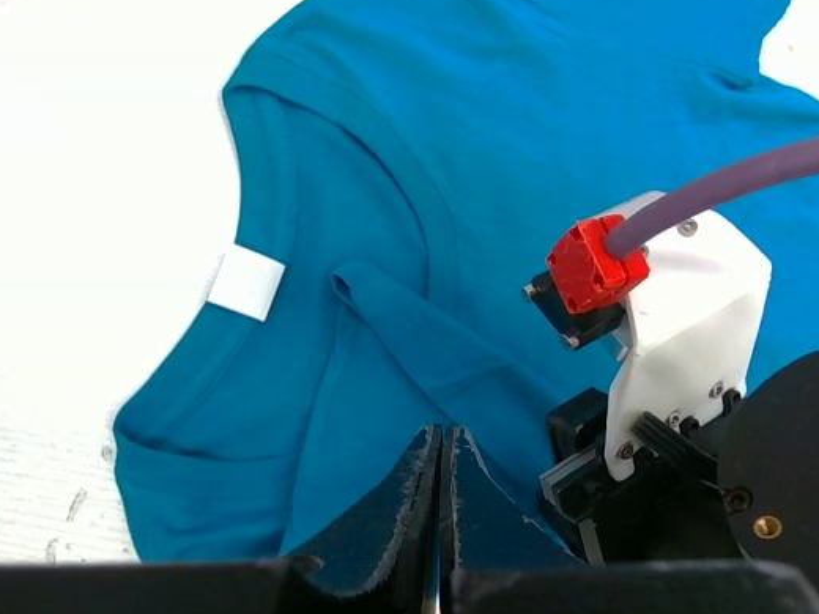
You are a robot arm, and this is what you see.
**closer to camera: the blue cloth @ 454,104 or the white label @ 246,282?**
The white label.

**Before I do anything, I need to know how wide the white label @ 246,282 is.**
2.4 centimeters.

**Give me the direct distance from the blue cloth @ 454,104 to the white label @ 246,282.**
13.2 centimeters.

